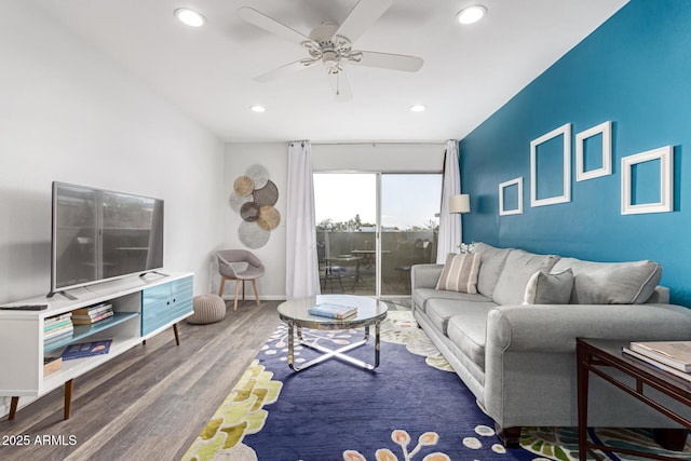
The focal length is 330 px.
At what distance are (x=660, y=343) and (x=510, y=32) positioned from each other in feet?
6.95

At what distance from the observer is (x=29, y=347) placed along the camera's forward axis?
1.65 metres

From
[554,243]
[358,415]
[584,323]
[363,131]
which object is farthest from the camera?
[363,131]

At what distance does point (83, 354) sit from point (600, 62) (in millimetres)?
3891

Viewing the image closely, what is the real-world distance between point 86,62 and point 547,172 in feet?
12.5

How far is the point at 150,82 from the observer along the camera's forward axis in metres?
3.10

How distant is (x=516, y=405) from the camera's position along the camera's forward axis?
5.11 ft

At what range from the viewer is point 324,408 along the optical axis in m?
1.95

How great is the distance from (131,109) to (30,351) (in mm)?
2174

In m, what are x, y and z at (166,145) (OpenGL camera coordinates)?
(-1.94, 0.93, -3.55)

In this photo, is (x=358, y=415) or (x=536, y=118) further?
(x=536, y=118)

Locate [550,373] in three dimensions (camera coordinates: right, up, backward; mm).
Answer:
(972, -677, -1552)

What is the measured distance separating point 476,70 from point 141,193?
328cm

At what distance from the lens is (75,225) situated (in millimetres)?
2074

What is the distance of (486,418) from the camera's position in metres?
1.84

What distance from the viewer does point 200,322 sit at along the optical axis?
3691mm

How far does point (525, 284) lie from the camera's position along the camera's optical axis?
240cm

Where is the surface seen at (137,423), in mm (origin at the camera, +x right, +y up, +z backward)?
(-1139, -1059, -1790)

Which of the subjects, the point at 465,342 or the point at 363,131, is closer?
the point at 465,342

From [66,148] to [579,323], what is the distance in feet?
10.7

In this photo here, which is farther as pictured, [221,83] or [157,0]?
[221,83]

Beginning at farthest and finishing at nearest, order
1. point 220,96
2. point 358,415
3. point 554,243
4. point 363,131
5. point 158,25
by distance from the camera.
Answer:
point 363,131 > point 220,96 > point 554,243 > point 158,25 > point 358,415

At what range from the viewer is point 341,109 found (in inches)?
149
